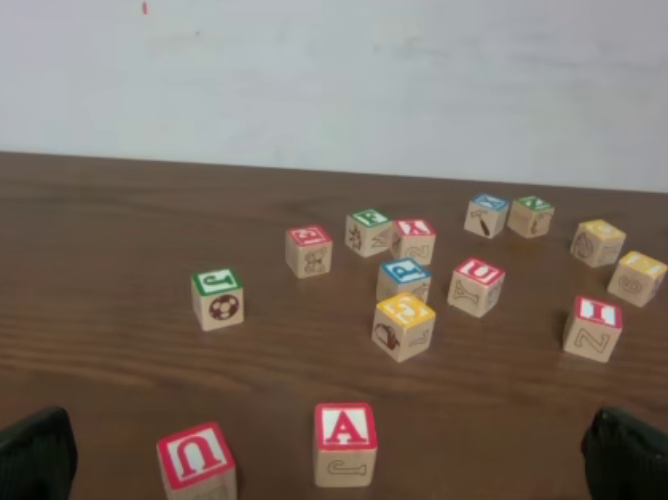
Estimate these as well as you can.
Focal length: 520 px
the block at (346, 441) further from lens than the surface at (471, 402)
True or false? false
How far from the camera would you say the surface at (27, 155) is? 60.6 centimeters.
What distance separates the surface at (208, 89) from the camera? Its depth is about 57.6 centimeters.
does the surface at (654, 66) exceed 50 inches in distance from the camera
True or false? false
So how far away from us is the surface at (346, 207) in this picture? It's roughly 54.3 centimeters from the lens.
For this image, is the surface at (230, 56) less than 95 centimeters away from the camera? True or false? true
